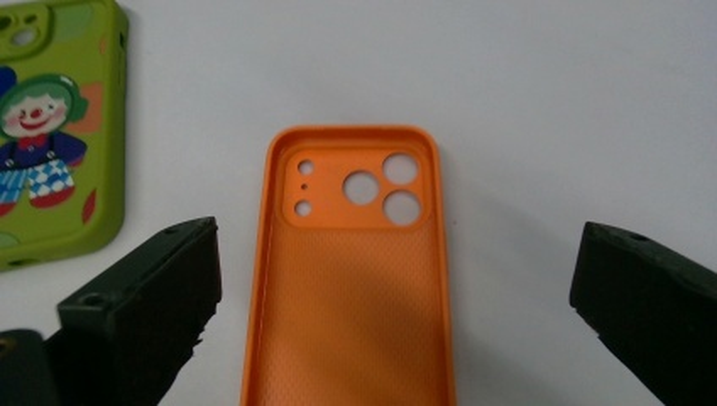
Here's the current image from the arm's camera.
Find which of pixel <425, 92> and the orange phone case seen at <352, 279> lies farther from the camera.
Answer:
Pixel <425, 92>
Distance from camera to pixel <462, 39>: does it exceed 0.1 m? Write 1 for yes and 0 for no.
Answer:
1
